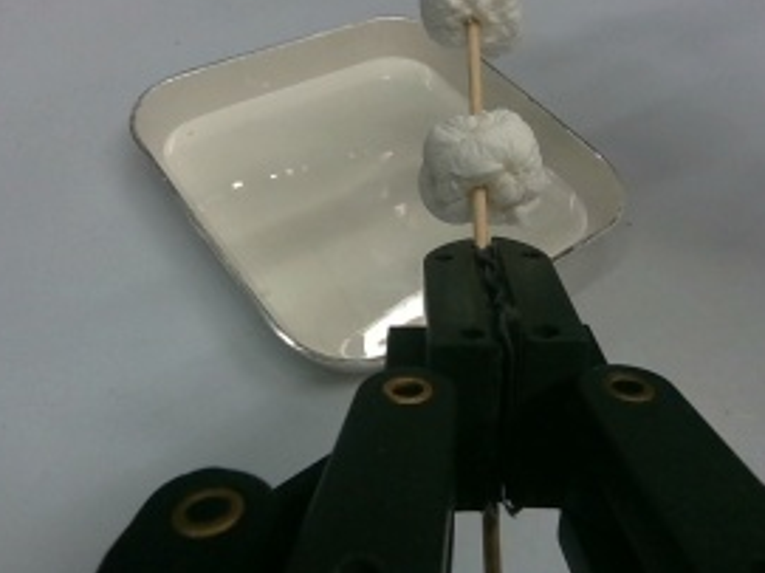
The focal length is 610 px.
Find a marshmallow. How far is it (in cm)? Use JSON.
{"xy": [478, 148], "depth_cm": 12.1}
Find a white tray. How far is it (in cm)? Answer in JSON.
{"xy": [280, 134], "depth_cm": 25.3}
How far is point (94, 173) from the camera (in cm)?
22.8
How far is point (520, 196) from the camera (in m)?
0.13
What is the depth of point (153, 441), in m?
0.17
